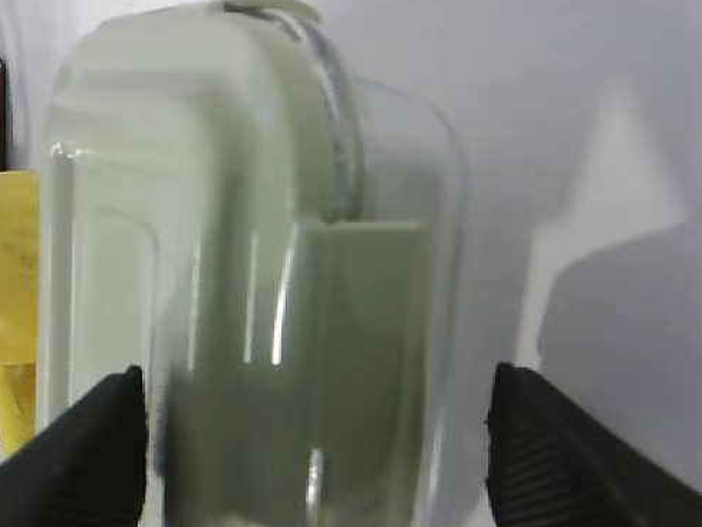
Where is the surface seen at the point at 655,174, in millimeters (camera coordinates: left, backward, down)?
(-54, -129, -16)

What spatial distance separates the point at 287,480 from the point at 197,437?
1.6cm

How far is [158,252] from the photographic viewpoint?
116 millimetres

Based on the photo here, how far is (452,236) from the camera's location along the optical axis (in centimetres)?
16.5

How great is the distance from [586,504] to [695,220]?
6.2 cm

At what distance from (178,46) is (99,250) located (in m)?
0.043

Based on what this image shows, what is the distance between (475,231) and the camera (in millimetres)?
160

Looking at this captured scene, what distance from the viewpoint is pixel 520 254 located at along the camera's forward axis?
15.1 cm

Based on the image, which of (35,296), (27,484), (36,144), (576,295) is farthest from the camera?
(36,144)

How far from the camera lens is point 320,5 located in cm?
19.7

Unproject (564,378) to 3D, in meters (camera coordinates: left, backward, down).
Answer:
(-0.043, -0.144, 0.023)

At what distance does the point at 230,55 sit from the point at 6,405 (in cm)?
22.6

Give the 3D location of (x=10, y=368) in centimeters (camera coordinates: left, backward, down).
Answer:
(13.9, -28.4, 4.3)

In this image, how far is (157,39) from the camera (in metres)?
0.123

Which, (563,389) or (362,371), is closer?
(362,371)

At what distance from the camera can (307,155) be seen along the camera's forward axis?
0.101 meters

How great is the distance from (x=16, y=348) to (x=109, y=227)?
14.5cm

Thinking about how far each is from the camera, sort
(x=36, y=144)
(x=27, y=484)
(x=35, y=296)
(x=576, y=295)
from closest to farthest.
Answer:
(x=27, y=484) < (x=576, y=295) < (x=35, y=296) < (x=36, y=144)

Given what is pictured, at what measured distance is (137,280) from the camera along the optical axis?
0.124 m

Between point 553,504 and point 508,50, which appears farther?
point 508,50

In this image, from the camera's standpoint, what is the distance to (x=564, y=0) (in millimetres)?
142

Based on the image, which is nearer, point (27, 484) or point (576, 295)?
point (27, 484)

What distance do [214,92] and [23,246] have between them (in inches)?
6.66
